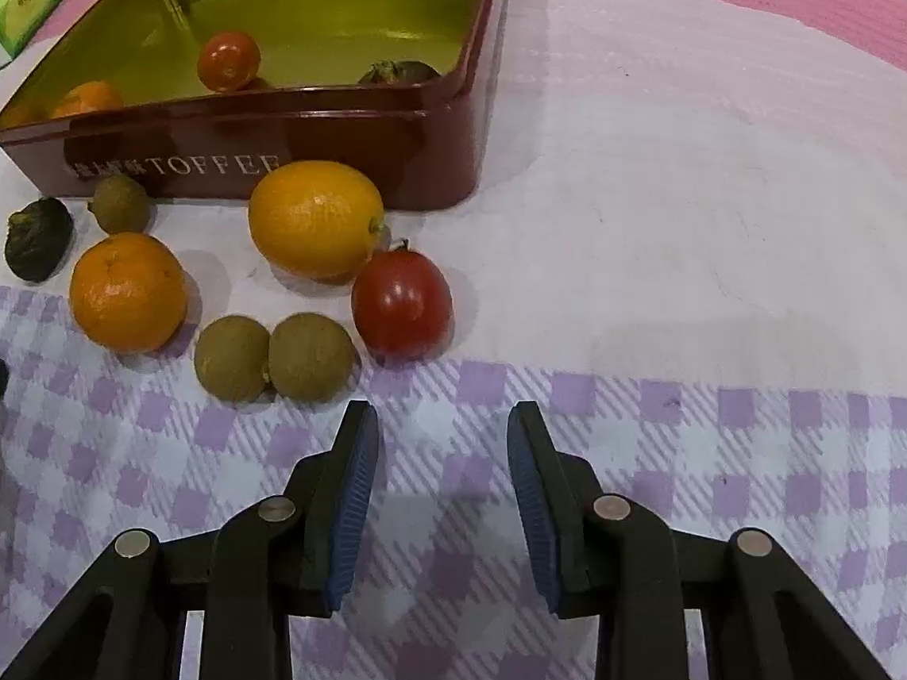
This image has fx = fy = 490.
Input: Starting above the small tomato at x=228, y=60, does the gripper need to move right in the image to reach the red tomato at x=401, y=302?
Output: yes
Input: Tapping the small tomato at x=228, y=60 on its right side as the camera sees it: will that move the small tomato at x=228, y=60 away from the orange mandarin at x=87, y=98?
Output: no
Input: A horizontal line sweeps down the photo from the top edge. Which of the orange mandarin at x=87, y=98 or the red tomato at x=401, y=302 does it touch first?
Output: the orange mandarin
